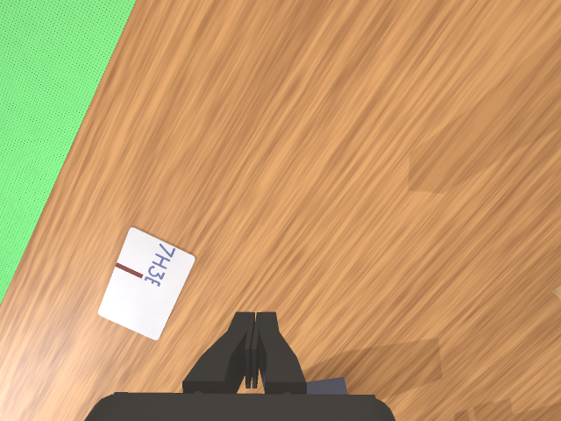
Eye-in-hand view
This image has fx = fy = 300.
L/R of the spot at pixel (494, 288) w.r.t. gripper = right
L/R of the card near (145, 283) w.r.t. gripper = left
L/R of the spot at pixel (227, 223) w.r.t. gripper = left
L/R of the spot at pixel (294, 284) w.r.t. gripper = right
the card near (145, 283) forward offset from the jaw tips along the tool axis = 62 mm
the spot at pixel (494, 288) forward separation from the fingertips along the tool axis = 50 mm
